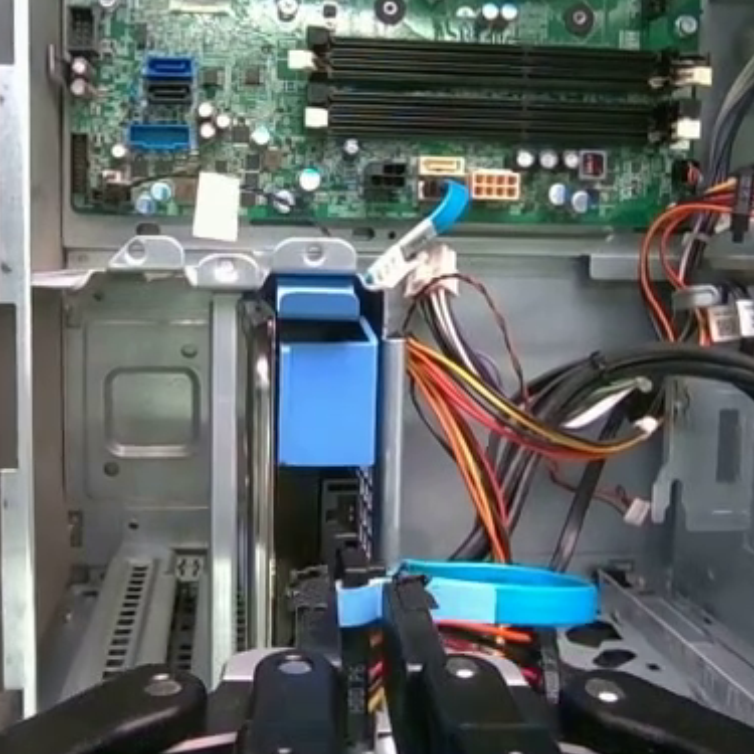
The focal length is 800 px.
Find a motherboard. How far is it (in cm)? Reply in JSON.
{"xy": [342, 15], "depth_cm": 30.3}
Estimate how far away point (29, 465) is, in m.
0.155
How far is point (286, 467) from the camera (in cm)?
17.2
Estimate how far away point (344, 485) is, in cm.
17.3
